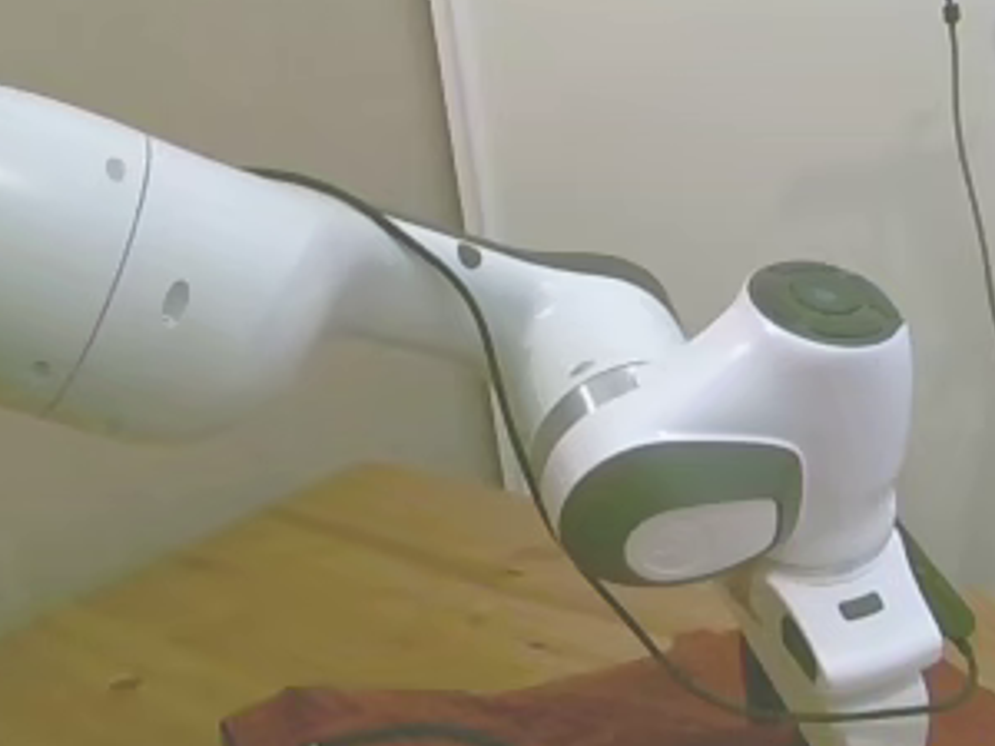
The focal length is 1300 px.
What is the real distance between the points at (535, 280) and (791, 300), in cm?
13.1
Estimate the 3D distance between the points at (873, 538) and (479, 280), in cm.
22.3
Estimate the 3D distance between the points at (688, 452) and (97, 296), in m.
0.249
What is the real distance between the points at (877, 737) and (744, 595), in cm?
9.0
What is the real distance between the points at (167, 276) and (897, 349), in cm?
30.8
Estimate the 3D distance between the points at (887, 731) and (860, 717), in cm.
1.6
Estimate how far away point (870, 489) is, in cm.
59.0
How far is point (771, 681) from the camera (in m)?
0.766
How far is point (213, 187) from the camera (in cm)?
45.5
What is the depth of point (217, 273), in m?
0.438
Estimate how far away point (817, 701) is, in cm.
65.4
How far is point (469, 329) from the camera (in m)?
0.621
